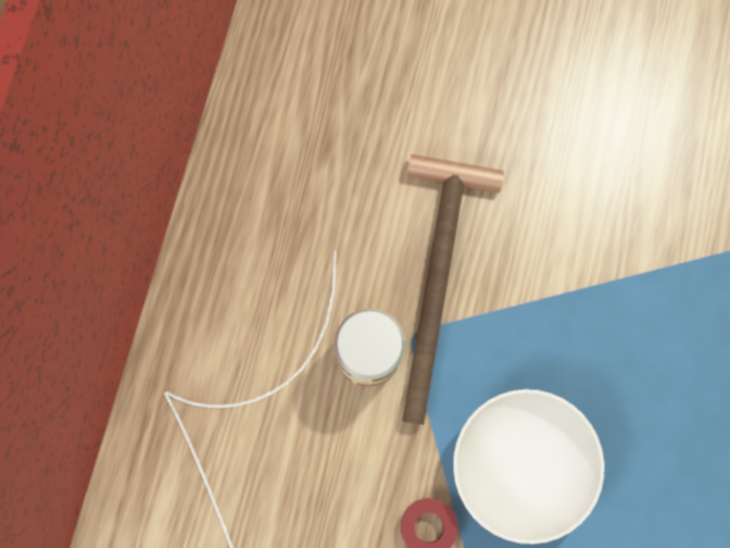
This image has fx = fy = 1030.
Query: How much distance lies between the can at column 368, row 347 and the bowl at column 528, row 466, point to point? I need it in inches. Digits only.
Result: 9.5
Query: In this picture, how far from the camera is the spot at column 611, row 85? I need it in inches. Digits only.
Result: 48.6
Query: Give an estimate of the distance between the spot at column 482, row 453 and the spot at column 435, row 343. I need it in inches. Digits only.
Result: 5.3
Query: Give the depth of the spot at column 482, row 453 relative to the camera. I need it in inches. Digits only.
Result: 45.1
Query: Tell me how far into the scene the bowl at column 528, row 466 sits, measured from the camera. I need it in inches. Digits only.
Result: 45.1
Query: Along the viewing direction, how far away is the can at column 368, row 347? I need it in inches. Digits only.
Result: 41.9
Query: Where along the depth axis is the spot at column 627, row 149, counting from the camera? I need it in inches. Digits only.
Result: 48.0
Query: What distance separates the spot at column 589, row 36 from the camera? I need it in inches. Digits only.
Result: 49.0
